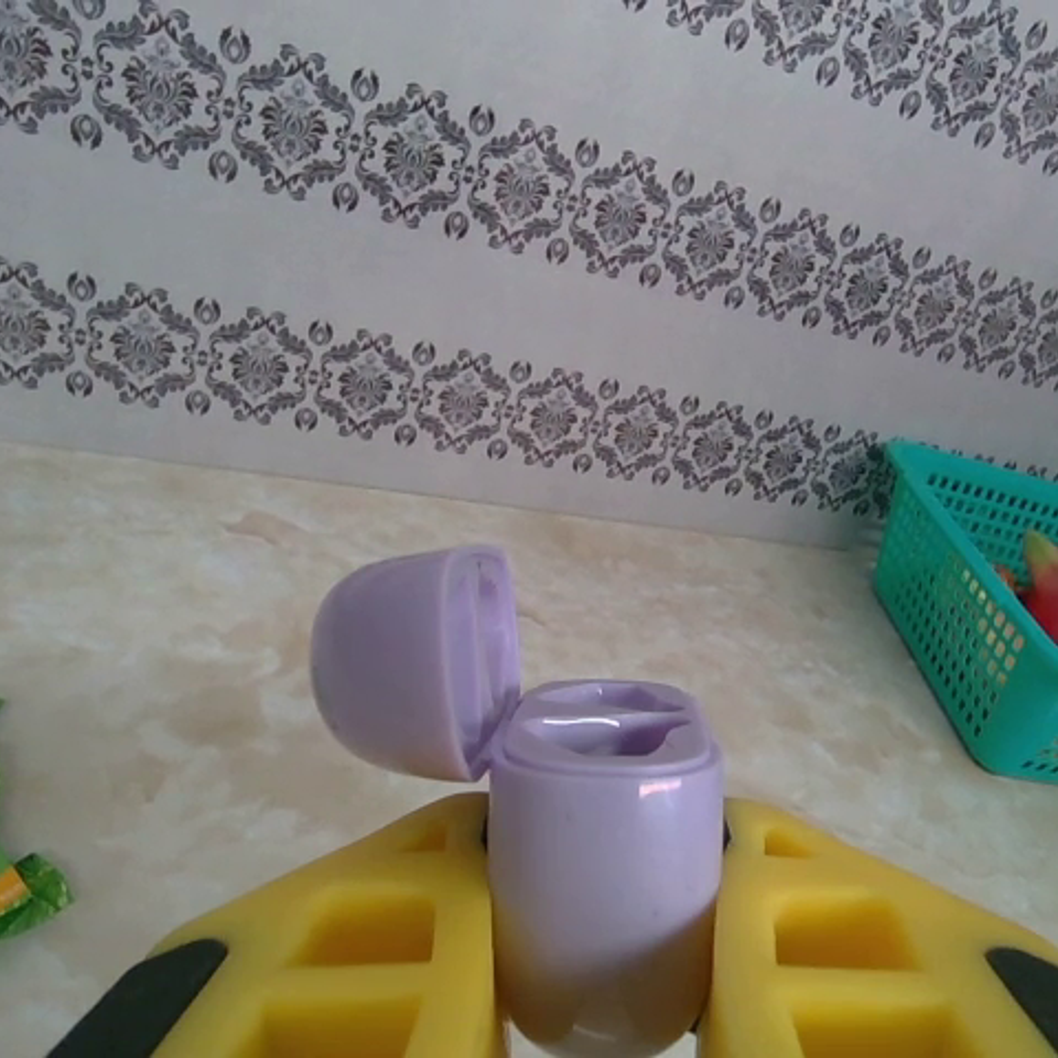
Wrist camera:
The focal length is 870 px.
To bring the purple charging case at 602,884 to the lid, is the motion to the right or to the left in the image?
left
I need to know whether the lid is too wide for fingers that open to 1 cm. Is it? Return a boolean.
true
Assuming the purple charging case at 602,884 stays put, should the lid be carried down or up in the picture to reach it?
down
